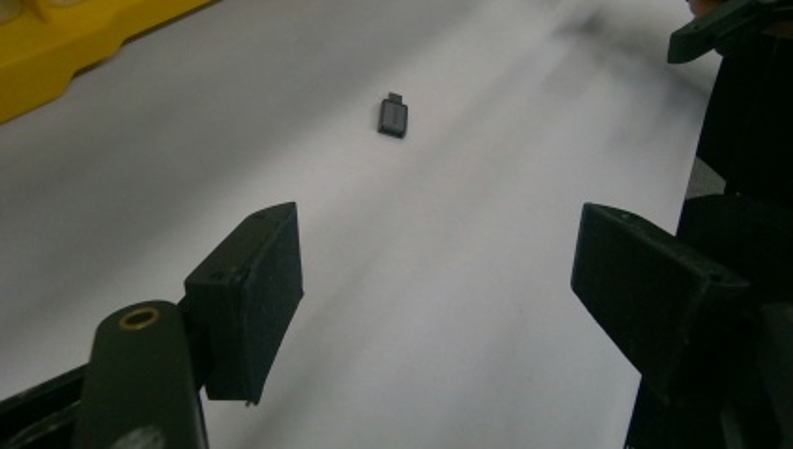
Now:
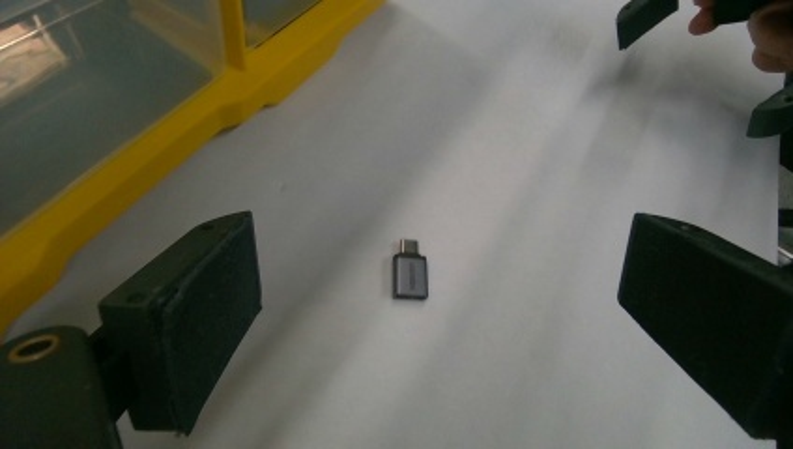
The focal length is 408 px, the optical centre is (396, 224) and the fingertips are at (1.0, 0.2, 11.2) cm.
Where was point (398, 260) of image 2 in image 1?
[385, 103]
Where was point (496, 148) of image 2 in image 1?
[474, 53]
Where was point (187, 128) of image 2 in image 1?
out of view
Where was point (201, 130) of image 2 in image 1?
out of view
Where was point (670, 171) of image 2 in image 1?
[614, 102]
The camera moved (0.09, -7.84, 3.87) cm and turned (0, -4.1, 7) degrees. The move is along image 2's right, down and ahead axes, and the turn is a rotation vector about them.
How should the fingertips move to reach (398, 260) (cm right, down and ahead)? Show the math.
Match in image 1: (385, 103)
Lens distortion: small
Corrected for the turn = (385, 103) rotated by (0, 4.1, -7) degrees = (399, 104)
Shift in y = 104 - 260 = -156 px
Pixels from centre = 104 - 224 = -120 px
Depth = (focal length * move down - pixels from centre * move ahead) / shift = (408 * (-7.84) - (-120) * 3.87) / (-156) = (-3198.72 - (-464.4)) / (-156) = -2734.32 / (-156) = 17.5 cm
Right of the camera = (x - centre x) * depth / focal length = (398 - 396) * 17.5 / 408 = 0.1 cm
Down from the camera = (y - centre y) * depth / focal length = (260 - 224) * 17.5 / 408 = 1.5 cm
Offset = (right, down, depth) - fingertips = (0.1, 1.5, 17.5) - (1.0, 0.2, 11.2) = (-0.9, 1.3, 6.3) cm
Is that point where the fingertips would close? no
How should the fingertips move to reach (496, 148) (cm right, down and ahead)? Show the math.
Match in image 1: (474, 53)
Lens distortion: small
Corrected for the turn = (474, 53) rotated by (0, 4.1, -7) degrees = (483, 40)
Shift in y = 40 - 148 = -108 px
Pixels from centre = 40 - 224 = -184 px
Depth = (focal length * move down - pixels from centre * move ahead) / shift = (408 * (-7.84) - (-184) * 3.87) / (-108) = (-3198.72 - (-712.08)) / (-108) = -2486.64 / (-108) = 23.0 cm
Right of the camera = (x - centre x) * depth / focal length = (496 - 396) * 23.0 / 408 = 5.6 cm
Down from the camera = (y - centre y) * depth / focal length = (148 - 224) * 23.0 / 408 = -4.3 cm
Offset = (right, down, depth) - fingertips = (5.6, -4.3, 23.0) - (1.0, 0.2, 11.2) = (4.6, -4.5, 11.8) cm
Is that point where the fingertips would close? no
